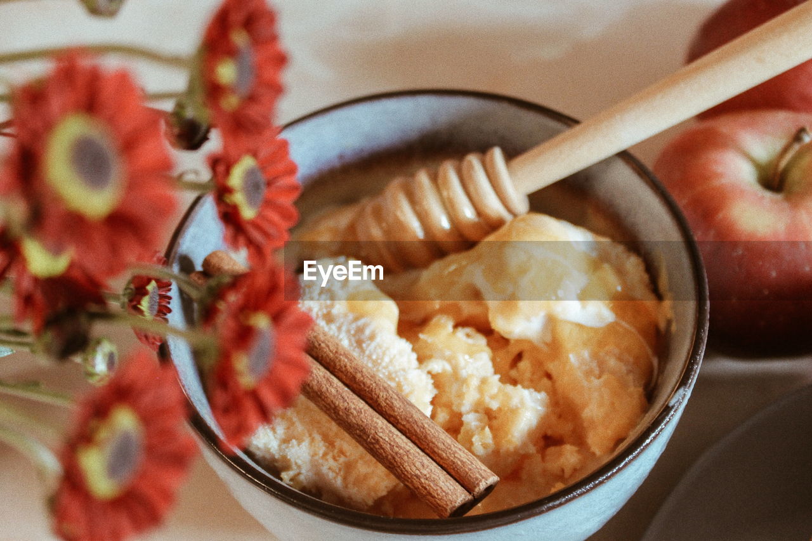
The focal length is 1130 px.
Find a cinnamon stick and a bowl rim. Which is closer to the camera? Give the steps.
Cinnamon stick: at (386, 421), depth ≈ 29.0 cm
Bowl rim: at (527, 507), depth ≈ 25.7 cm
Depths: 25.7 < 29.0
Answer: bowl rim
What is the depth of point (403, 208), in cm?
35.1
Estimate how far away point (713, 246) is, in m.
0.348
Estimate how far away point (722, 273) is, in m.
0.350
